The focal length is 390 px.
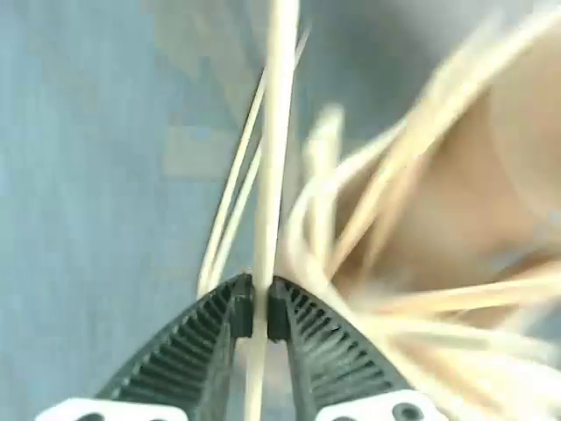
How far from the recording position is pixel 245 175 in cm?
30.8

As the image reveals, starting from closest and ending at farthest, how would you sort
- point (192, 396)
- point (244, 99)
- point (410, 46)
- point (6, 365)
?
point (192, 396) < point (6, 365) < point (244, 99) < point (410, 46)

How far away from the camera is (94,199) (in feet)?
0.906

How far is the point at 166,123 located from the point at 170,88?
31 millimetres

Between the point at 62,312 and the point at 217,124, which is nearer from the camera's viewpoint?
the point at 62,312

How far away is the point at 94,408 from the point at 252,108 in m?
0.282

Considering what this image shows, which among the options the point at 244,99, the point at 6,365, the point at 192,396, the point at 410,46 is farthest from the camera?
the point at 410,46

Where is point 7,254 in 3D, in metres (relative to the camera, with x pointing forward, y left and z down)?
(0.253, 0.181, 0.028)

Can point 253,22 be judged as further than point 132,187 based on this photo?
Yes

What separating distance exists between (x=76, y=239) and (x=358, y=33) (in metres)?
0.300

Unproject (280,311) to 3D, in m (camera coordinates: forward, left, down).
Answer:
(0.118, 0.003, 0.030)

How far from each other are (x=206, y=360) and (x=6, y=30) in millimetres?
325

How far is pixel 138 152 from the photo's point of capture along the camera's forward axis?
29.3cm

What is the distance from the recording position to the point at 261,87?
334 mm

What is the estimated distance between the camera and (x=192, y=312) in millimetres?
105

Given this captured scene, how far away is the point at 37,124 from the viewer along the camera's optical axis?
11.04 inches

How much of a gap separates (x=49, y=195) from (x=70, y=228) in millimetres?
28

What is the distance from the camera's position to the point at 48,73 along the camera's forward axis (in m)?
0.292

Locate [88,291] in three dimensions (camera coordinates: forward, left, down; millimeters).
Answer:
(259, 131, 53)

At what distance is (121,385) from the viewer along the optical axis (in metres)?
0.080

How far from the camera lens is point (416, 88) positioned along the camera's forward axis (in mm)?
377

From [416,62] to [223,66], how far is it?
7.41 inches

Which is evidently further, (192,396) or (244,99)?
(244,99)
